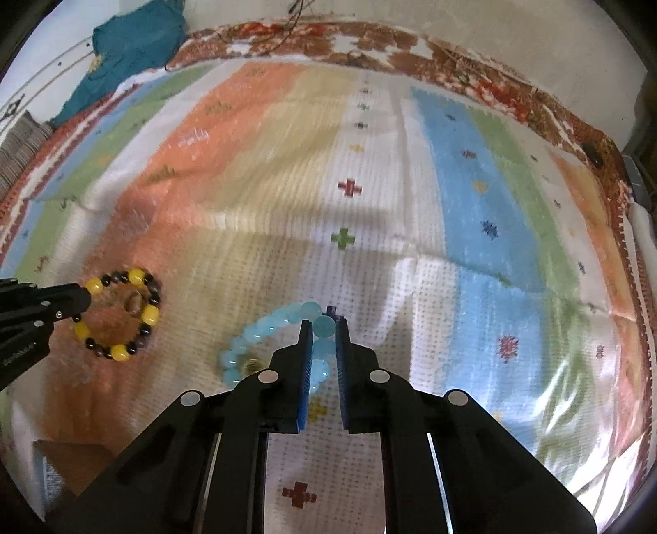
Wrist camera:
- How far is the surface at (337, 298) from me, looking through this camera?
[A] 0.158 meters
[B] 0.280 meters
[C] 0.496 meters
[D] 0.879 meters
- A
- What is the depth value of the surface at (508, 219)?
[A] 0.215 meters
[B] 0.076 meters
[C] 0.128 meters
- A
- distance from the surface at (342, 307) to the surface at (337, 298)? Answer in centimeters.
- 0.7 centimeters
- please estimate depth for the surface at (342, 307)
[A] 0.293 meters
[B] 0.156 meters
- B
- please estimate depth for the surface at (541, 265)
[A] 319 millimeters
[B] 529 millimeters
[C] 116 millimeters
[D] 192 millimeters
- D
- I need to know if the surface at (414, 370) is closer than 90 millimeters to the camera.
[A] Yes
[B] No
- B
